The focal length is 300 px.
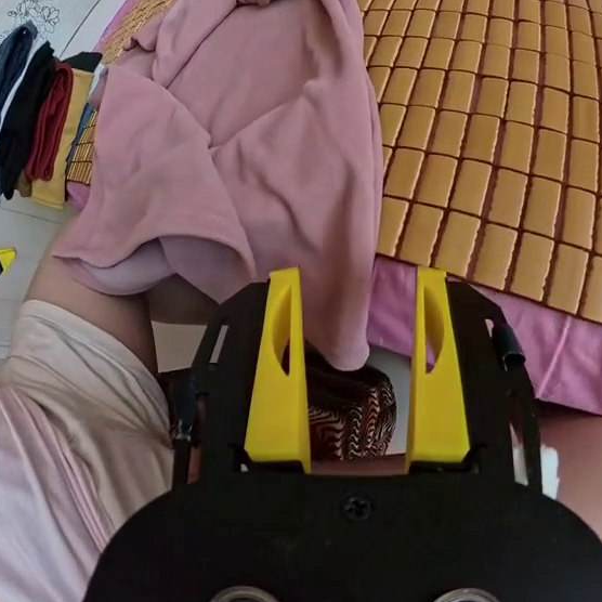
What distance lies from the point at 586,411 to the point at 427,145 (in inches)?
9.53

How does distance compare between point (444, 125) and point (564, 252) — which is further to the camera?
point (444, 125)

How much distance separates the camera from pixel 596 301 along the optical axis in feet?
0.41

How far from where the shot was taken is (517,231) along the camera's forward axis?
154mm

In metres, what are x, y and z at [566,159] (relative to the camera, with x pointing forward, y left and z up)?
(0.135, -0.173, 0.091)

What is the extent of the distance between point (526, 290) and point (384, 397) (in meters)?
0.50

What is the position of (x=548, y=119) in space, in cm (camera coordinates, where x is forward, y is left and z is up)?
(14.0, -16.9, 12.5)

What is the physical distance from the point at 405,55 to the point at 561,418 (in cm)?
32.9

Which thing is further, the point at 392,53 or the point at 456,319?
the point at 392,53

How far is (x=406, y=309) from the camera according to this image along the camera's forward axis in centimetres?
19.6

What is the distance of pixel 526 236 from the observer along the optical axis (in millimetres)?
149

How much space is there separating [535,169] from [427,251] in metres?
0.10

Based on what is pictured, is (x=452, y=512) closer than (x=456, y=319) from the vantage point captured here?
Yes

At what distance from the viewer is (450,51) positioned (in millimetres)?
176

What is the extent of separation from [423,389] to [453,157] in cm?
17.6

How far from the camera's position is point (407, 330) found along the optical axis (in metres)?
0.20

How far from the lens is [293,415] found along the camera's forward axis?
71 mm

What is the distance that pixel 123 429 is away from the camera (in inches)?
9.93

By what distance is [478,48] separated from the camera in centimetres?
16.4

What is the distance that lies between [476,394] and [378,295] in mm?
145

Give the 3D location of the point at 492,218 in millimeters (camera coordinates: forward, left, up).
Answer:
(161, -119, 51)

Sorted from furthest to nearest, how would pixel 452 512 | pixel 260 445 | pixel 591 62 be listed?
pixel 591 62 → pixel 260 445 → pixel 452 512

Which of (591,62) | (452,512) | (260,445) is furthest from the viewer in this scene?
(591,62)
